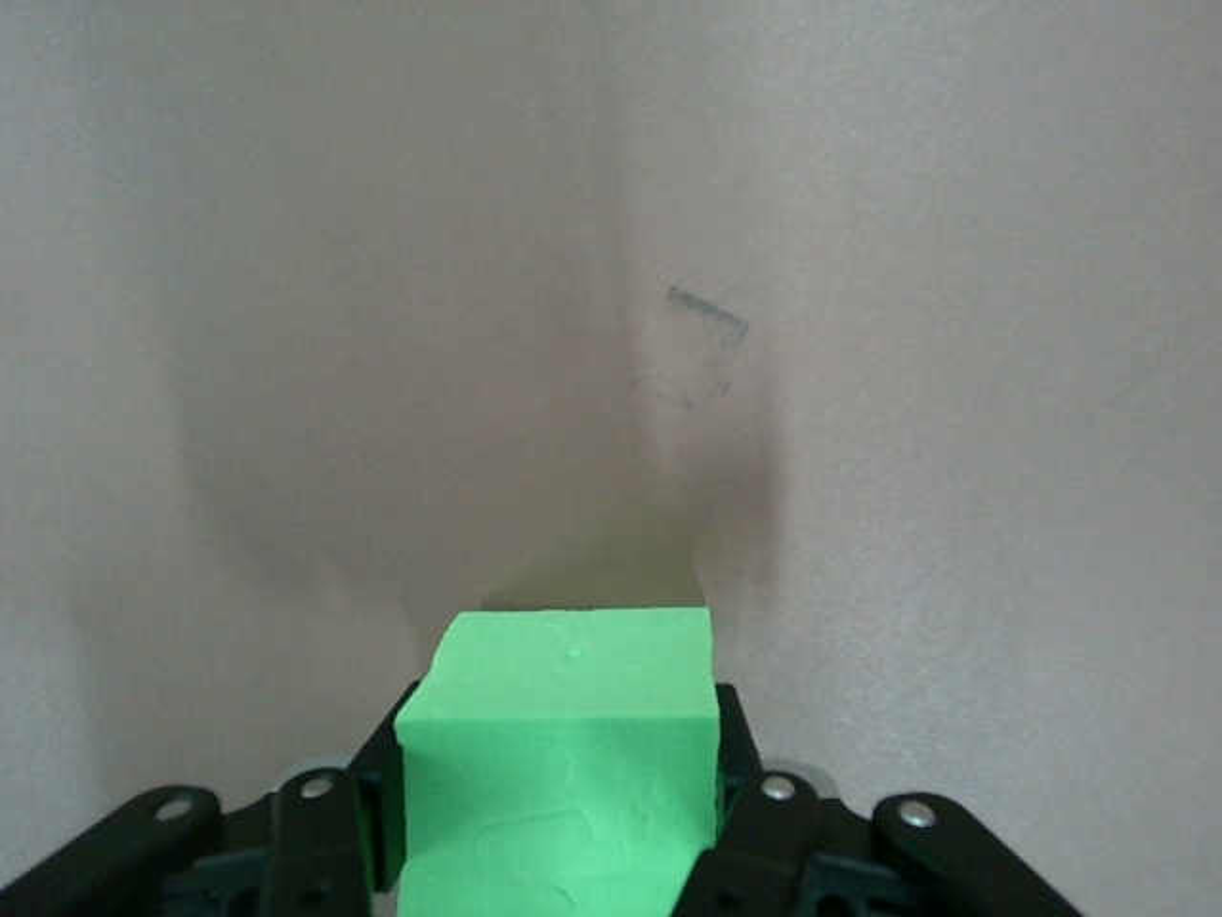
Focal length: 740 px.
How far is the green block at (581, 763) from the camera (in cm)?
12.6
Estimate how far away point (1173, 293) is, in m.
0.156
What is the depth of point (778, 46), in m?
0.157
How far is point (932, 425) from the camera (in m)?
0.166
